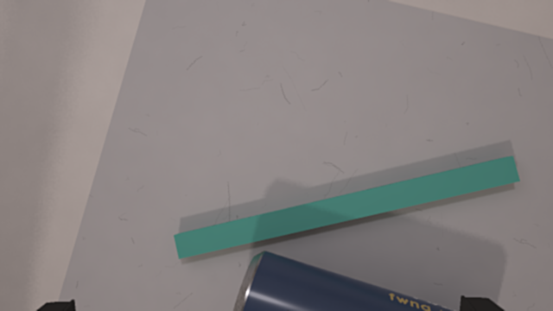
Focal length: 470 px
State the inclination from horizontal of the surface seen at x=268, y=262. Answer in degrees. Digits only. 66
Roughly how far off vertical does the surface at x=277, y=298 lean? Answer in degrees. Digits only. 64
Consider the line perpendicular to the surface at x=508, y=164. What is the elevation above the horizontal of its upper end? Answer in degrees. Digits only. 90
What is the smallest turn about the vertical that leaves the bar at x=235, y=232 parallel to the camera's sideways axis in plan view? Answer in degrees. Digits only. 13
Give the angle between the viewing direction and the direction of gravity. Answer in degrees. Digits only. 7
